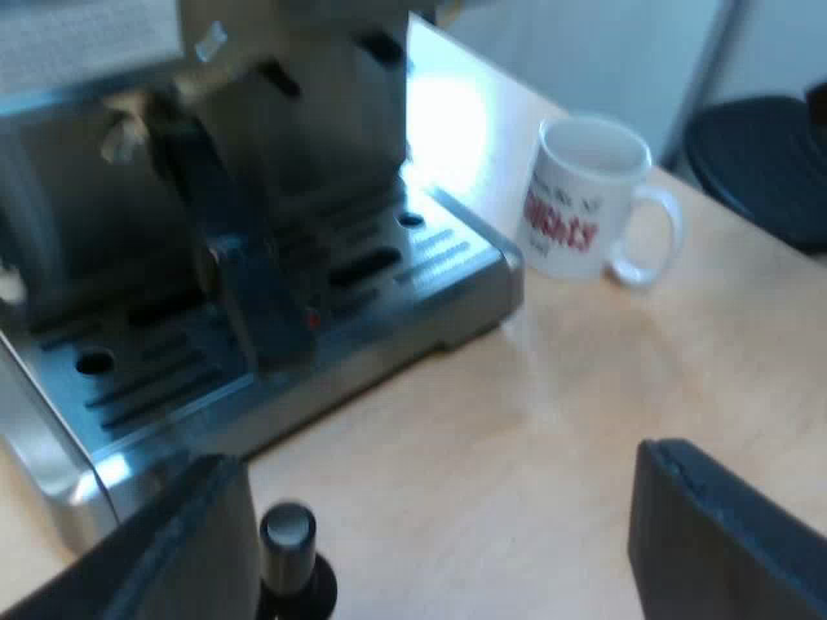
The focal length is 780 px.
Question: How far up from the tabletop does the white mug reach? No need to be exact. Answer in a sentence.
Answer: Its top is 9 cm up.

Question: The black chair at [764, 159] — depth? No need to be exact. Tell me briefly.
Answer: 104 cm, roughly.

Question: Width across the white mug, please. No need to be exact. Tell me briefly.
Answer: Roughly 10 cm.

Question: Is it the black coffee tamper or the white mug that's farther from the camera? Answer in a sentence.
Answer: The farther one is the white mug.

